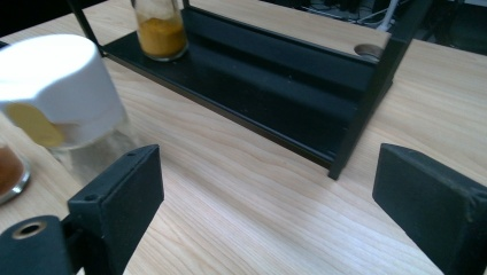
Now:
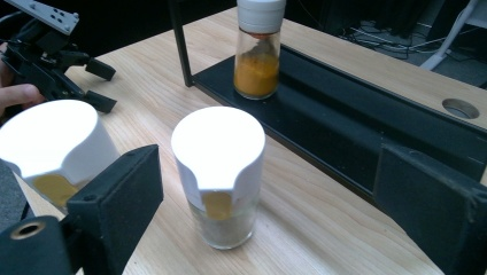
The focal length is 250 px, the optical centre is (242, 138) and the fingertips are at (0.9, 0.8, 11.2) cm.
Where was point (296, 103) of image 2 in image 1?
[208, 60]
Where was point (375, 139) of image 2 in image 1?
[282, 83]
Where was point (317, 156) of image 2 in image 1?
[221, 103]
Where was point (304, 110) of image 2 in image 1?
[215, 65]
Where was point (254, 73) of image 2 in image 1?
[156, 32]
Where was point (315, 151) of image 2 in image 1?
[219, 100]
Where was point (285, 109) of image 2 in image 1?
[195, 66]
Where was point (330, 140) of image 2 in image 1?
[236, 88]
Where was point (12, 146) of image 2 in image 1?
out of view
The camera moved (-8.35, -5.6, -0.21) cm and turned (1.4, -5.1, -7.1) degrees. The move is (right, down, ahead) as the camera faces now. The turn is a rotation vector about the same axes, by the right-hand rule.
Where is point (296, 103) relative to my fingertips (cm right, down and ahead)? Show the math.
In image 1: (208, 60)
Lens distortion: small
Without the rotation = (208, 60) rotated by (-1.4, 5.1, 7.1) degrees = (240, 65)
Parallax in x = 240 - 296 = -56 px
Pixels from centre = 240 - 242 = -2 px
Depth = (focal length × move right - pixels from centre × move ahead) / parallax = (250 × (-8.35) - (-2) × (-0.21)) / (-56) = (-2087.5 - 0.42) / (-56) = -2087.92 / (-56) = 37.3 cm
Right of the camera = (x - centre x) × depth / focal length = (296 - 242) × 37.3 / 250 = 8.1 cm
Down from the camera = (y - centre y) × depth / focal length = (103 - 138) × 37.3 / 250 = -5.2 cm
Offset = (right, down, depth) - fingertips = (8.1, -5.2, 37.3) - (0.9, 0.8, 11.2) = (7.2, -6.0, 26.1) cm
Is that point where the fingertips would close? no
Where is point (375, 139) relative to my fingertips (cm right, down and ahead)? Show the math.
In image 1: (282, 83)
Lens distortion: small
Without the rotation = (282, 83) rotated by (-1.4, 5.1, 7.1) degrees = (311, 95)
Parallax in x = 311 - 375 = -64 px
Pixels from centre = 311 - 242 = 69 px
Depth = (focal length × move right - pixels from centre × move ahead) / parallax = (250 × (-8.35) - 69 × (-0.21)) / (-64) = (-2087.5 - (-14.49)) / (-64) = -2073.01 / (-64) = 32.4 cm
Right of the camera = (x - centre x) × depth / focal length = (375 - 242) × 32.4 / 250 = 17.2 cm
Down from the camera = (y - centre y) × depth / focal length = (139 - 138) × 32.4 / 250 = 0.1 cm
Offset = (right, down, depth) - fingertips = (17.2, 0.1, 32.4) - (0.9, 0.8, 11.2) = (16.3, -0.7, 21.2) cm
Is that point where the fingertips would close? no
